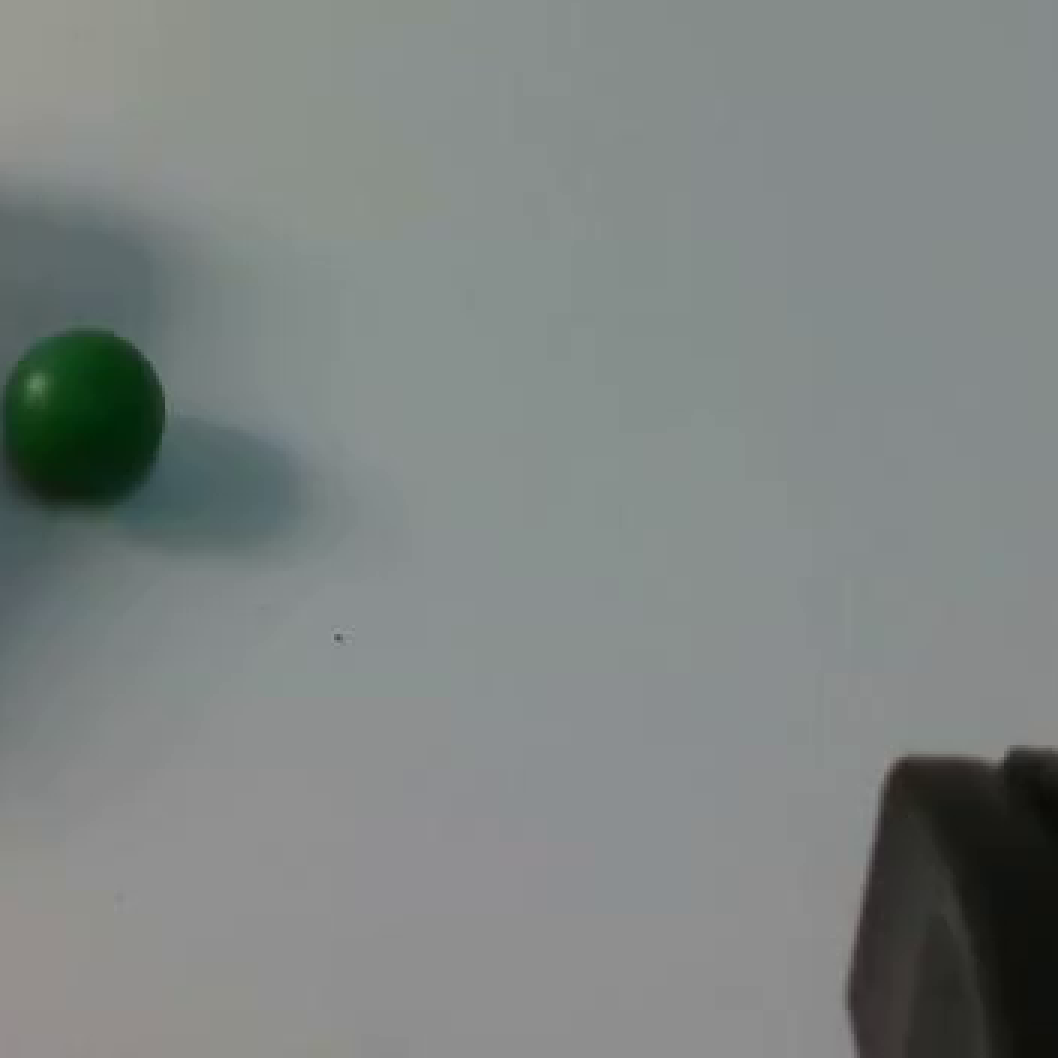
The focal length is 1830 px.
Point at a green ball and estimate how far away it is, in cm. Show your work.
Pixel: (82, 410)
Edges: (82, 329), (82, 497)
Span in the image = 497 − 329 = 168 px
Real span ≈ 4.5 cm
Depth = focal length × real span ÷ span in the image = 1830 × 4.5 ÷ 168 = 49.0 cm
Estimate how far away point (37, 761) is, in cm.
44.3
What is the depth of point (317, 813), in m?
0.43
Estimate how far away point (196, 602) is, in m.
0.47
